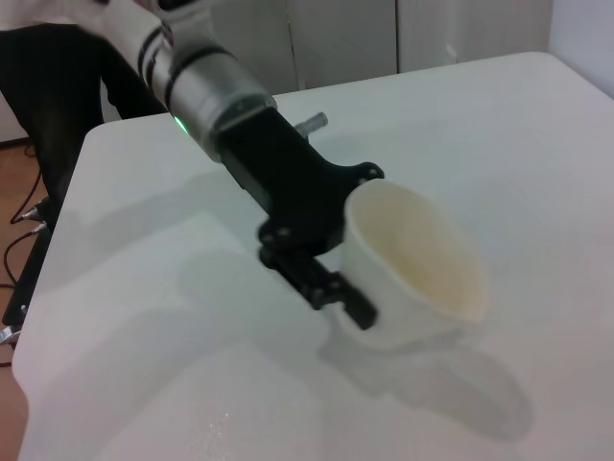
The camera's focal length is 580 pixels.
Operator: Find which of the spot at pixel x=545, y=257 and the table at x=538, y=125 lies farther from the camera. Tell me briefly.
Robot: That's the table at x=538, y=125.
Operator: what depth is the spot at pixel x=217, y=268 at
Tell me briefly.
Robot: Maybe 50.1 centimeters.
Operator: When you look at this picture and think about how far things are from the camera, which would you say is nearer, the spot at pixel x=437, y=219 or the spot at pixel x=562, y=110? Tell me briefly.
Robot: It's the spot at pixel x=437, y=219.
Operator: I'm checking: the spot at pixel x=25, y=237 further than 80 centimeters from the camera? Write 1 for yes and 0 for no.
Robot: 1
